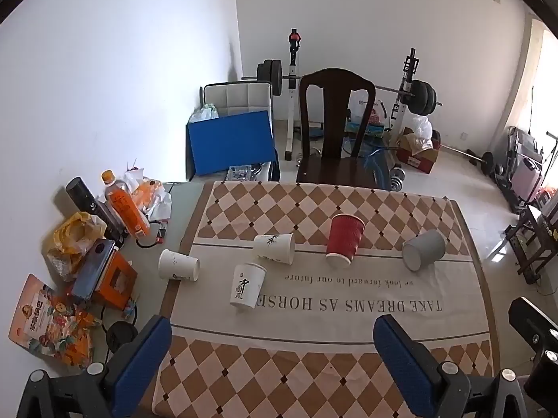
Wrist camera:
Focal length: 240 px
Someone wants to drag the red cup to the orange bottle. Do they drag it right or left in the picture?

Left.

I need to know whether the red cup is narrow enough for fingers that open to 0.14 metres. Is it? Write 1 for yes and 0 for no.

1

